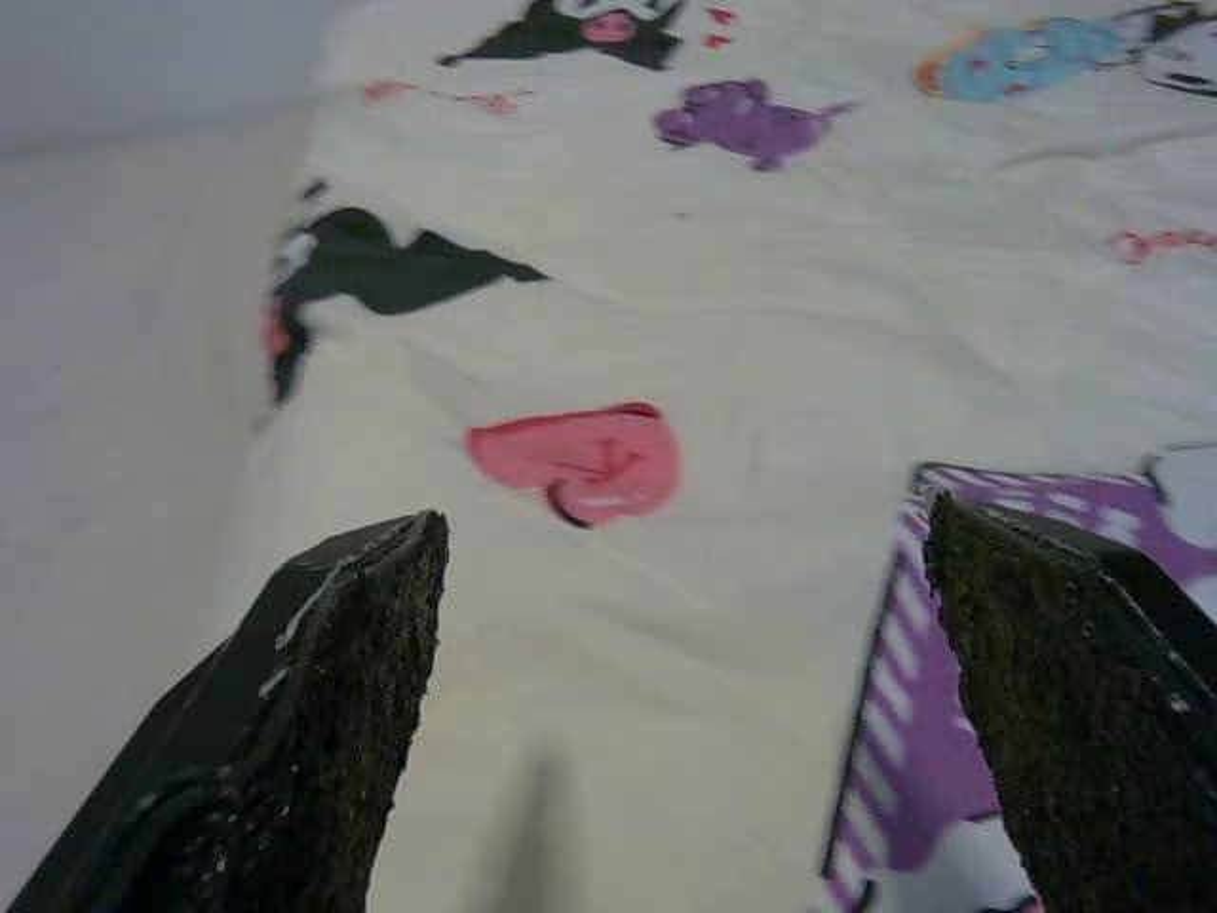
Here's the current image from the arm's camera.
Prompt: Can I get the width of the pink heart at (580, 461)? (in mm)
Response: 64 millimeters

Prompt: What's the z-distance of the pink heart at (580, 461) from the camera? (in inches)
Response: 11 inches

